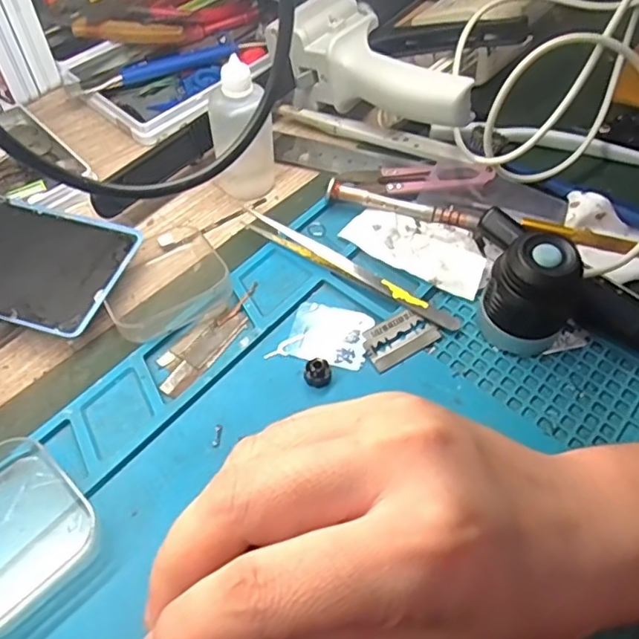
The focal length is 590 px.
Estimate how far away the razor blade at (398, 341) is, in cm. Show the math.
Endpoints: (370, 361), (434, 325)
Real size: about 3.7 cm
Size in pixels = sqrt((434 - 370)^2 + (361 - 325)^2) = 73 px
Distance from the camera = focal length * real size / size in pixels = 590 * 3.7 / 73 = 29.9 cm
